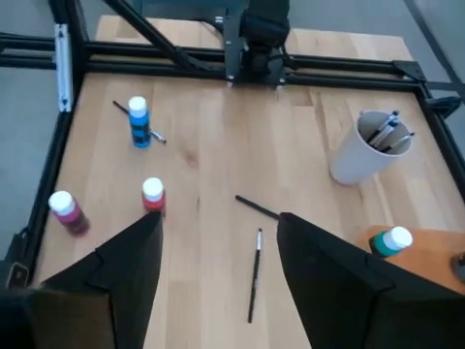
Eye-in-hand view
In a left-right flipped copy of this picture, which side would the white cap near 153,185 be on relative to the red paint bottle near 65,207, left or right?
left
If the photo were rotated a quarter turn counterclockwise, would the red paint bottle near 65,207 end up nearer the top or bottom?
bottom
Should an alarm that triggers when the white cap near 153,185 is left of the gripper in the camera view stay silent?
no
